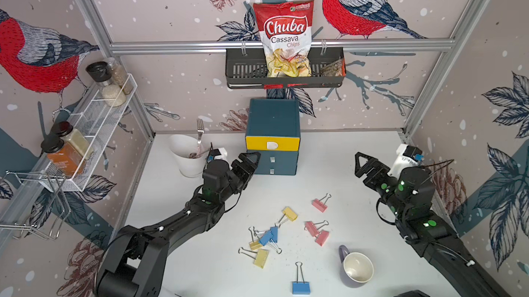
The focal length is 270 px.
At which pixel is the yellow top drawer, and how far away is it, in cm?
(251, 143), 93.2 cm
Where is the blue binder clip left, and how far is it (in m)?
(268, 235), 0.905 m
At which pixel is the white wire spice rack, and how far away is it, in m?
(98, 118), 0.839 m
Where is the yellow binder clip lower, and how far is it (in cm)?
(261, 257), 85.9 cm
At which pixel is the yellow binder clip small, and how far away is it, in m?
(255, 243), 0.901 m
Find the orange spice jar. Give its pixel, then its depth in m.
(66, 159), 0.654 m
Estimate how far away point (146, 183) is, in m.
1.062
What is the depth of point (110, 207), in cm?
99.0
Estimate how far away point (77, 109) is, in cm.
79.7
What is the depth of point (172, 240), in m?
0.507
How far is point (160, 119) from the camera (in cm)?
122.9
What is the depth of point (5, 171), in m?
0.601
